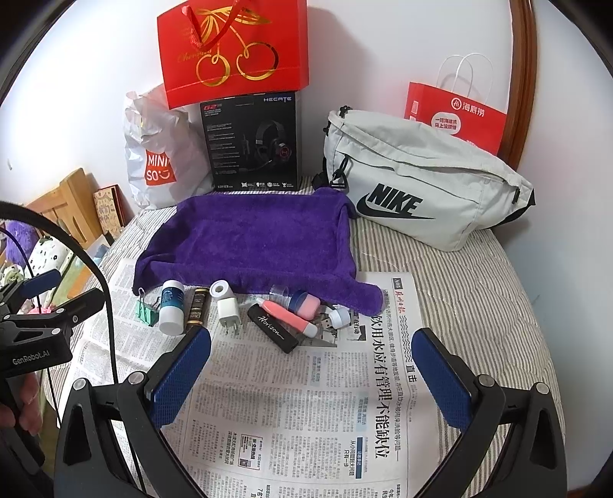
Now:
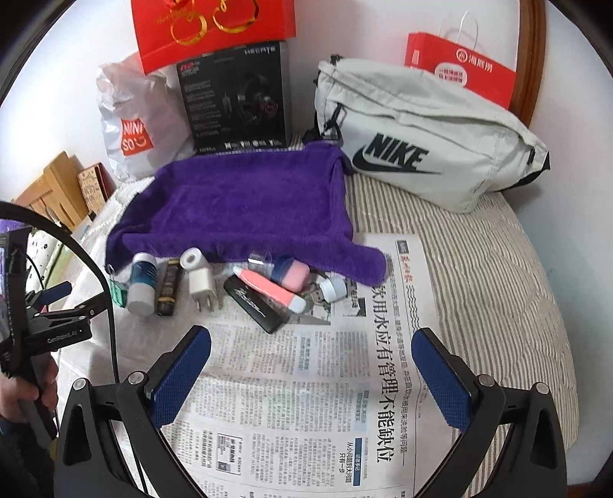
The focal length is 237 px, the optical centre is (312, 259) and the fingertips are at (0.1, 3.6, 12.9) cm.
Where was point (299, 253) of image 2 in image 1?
[312, 288]
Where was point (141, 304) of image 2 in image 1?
[173, 325]
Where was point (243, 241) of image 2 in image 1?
[264, 277]
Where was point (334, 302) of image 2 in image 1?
[340, 329]
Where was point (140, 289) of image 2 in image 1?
[171, 311]
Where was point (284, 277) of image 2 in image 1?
[299, 307]
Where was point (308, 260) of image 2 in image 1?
[319, 294]
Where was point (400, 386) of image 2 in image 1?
[393, 394]
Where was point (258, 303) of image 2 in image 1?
[277, 328]
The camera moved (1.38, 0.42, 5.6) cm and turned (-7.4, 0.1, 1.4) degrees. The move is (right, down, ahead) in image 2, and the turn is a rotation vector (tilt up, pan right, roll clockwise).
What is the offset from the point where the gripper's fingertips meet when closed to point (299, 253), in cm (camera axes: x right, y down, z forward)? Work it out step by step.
Match in image 1: (312, 288)
Lens distortion: small
Corrected for the turn = (312, 288) rotated by (7.4, -0.1, -1.4) degrees = (312, 257)
Disparity in x = 312 - 299 = 13 px
Pixels from centre = 312 - 312 = 0 px
Depth = (focal length * move right - pixels from centre * move ahead) / disparity = (237 * 1.38 - 0 * 5.6) / 13 = (327.06 - 0) / 13 = 327.06 / 13 = 25.2 cm
Right of the camera = (x - centre x) * depth / focal length = (299 - 312) * 25.2 / 237 = -1.4 cm
Down from the camera = (y - centre y) * depth / focal length = (253 - 259) * 25.2 / 237 = -0.6 cm
Offset = (right, down, depth) - fingertips = (-1.4, -0.6, 25.2) - (0.1, 3.6, 12.9) = (-1.5, -4.2, 12.3) cm
Between the fingers? no
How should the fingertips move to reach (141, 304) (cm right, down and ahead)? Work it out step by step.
Match in image 1: (173, 325)
Lens distortion: too large to triangulate
Estimated depth ~ 21.1 cm
Right of the camera ~ -19.1 cm
Down from the camera ~ 5.0 cm
Offset = (right, down, depth) - fingertips = (-19.1, 5.0, 21.1) - (0.1, 3.6, 12.9) = (-19.2, 1.4, 8.2) cm
Between the fingers? no
